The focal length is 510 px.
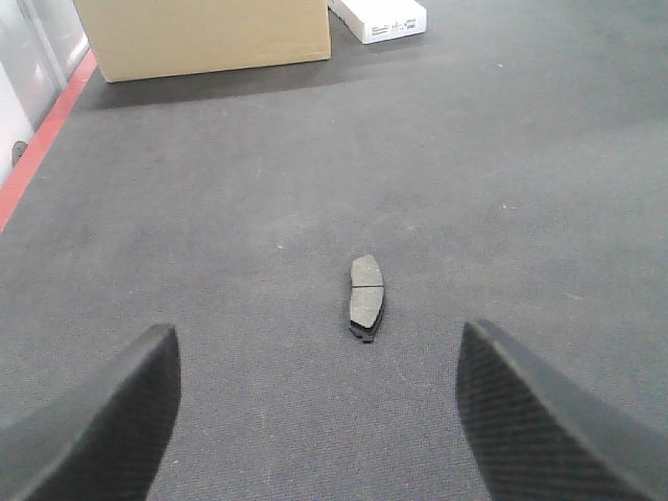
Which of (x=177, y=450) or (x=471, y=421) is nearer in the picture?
(x=471, y=421)

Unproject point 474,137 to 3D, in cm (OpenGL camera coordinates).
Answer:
(22.1, 13.3, -75.4)

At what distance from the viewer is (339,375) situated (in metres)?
0.47

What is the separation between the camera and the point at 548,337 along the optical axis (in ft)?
1.56

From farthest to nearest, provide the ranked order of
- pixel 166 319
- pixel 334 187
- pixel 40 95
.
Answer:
pixel 40 95, pixel 334 187, pixel 166 319

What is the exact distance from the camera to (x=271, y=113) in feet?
2.85

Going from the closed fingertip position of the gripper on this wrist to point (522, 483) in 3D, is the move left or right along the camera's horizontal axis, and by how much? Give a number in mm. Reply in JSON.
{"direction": "right", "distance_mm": 34}

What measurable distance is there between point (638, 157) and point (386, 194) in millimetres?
332

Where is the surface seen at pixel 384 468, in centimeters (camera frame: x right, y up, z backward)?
(4.8, -18.5, -40.0)

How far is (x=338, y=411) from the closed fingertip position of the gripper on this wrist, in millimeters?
342

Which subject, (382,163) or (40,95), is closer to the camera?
(382,163)

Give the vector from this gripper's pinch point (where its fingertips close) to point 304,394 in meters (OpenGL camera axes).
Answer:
(-0.016, -0.116, -0.334)

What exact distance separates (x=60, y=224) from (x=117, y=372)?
0.66 meters

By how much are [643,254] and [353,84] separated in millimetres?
554

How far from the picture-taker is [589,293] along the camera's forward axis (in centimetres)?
51.0

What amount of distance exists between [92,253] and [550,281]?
520 millimetres

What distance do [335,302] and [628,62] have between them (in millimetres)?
725

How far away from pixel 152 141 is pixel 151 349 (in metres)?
0.78

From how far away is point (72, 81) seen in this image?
41.63 inches

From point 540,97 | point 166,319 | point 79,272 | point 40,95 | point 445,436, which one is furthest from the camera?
point 40,95

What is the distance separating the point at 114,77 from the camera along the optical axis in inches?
39.71

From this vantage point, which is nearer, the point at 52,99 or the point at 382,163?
the point at 382,163

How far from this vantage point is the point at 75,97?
0.98 m

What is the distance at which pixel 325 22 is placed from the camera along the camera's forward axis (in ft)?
3.20

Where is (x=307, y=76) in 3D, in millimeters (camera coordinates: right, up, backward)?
(-29, 285, -970)

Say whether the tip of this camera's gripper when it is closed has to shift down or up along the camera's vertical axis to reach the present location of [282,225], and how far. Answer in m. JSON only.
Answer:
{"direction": "up", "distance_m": 0.033}

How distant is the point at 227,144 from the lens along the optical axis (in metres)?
0.80
